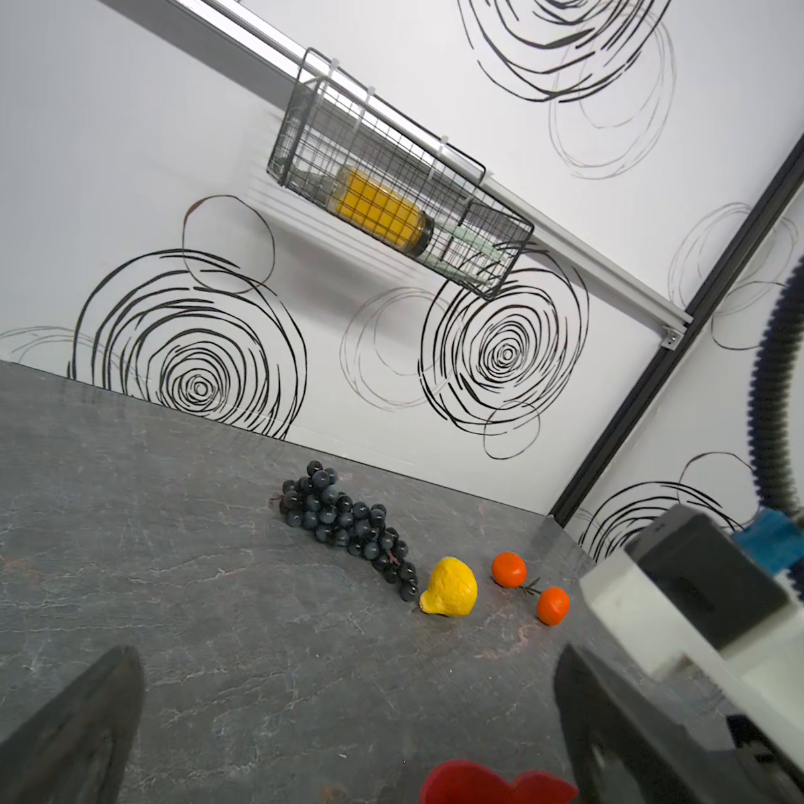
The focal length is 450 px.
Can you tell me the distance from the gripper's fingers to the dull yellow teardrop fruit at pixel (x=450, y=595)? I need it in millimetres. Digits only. 405
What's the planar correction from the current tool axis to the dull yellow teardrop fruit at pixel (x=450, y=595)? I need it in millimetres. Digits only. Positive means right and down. [107, 281]
